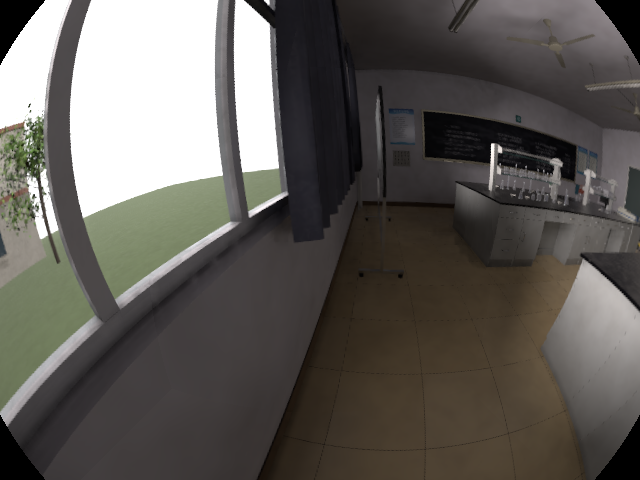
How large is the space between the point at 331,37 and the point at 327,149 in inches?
35.39

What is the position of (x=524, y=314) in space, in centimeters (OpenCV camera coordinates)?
(188.2, 68.6, 131.4)

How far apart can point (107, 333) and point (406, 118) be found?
522.1cm

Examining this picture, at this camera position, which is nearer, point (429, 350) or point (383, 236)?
point (429, 350)

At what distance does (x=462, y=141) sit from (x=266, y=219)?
4.950 metres

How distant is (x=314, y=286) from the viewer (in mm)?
1455

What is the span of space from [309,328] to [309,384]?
1.224 ft

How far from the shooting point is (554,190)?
1992mm

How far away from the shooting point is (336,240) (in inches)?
90.19

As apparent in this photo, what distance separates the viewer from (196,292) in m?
0.450

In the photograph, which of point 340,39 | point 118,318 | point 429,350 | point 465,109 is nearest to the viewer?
point 118,318

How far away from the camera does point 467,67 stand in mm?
2716

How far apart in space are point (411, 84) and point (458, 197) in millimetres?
2761

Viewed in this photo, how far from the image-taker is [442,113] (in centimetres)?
372.6

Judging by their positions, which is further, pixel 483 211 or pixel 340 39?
pixel 483 211

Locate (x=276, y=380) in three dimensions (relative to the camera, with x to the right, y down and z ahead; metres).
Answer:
(-0.195, 0.629, 0.833)

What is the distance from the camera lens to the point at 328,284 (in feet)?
6.340

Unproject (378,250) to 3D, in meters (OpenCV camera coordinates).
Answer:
(0.769, 0.138, 2.820)

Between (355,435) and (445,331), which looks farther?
(445,331)

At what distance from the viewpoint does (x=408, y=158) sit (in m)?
4.277

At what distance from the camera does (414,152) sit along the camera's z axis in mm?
4275

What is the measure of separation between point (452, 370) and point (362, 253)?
1857 mm

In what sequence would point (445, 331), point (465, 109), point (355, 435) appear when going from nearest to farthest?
1. point (355, 435)
2. point (445, 331)
3. point (465, 109)
